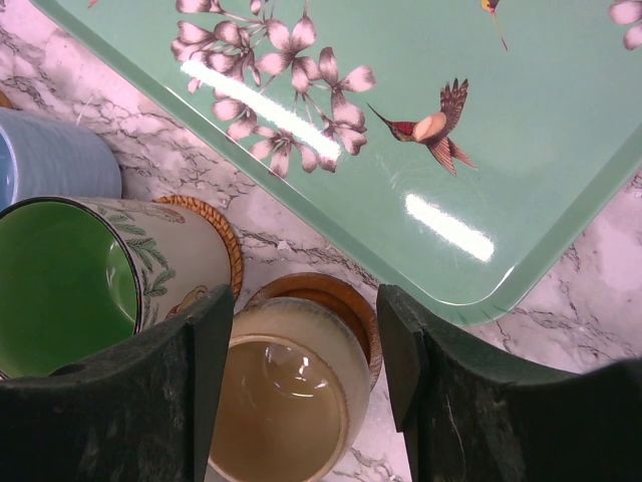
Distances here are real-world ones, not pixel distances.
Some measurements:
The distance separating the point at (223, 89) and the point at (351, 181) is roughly 0.117 metres.
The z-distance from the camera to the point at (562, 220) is 0.257 metres.
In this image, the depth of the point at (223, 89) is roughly 0.290 metres.
